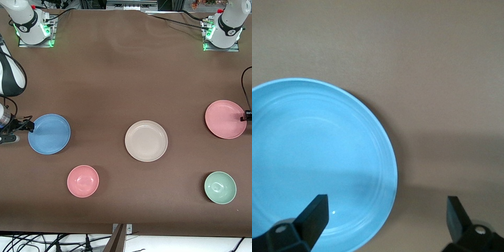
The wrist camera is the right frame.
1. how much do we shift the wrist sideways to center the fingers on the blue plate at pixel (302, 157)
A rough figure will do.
Left by 10cm.
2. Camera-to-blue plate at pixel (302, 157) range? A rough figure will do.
About 23cm.
